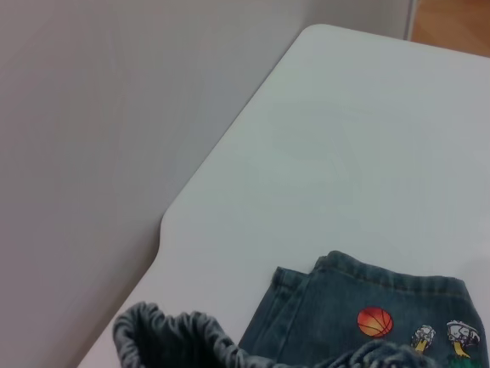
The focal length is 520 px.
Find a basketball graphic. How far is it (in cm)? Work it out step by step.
Location: (375, 320)
Opposite edges: (357, 322), (392, 322)
Size in pixels = 392 - 357 = 35 px
True size ~ 2.8 cm
Depth = focal length * true size / size in pixels = 520 * 2.8 / 35 = 41.6 cm
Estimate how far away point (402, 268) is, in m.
0.473
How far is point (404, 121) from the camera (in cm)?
59.9
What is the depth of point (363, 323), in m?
0.430
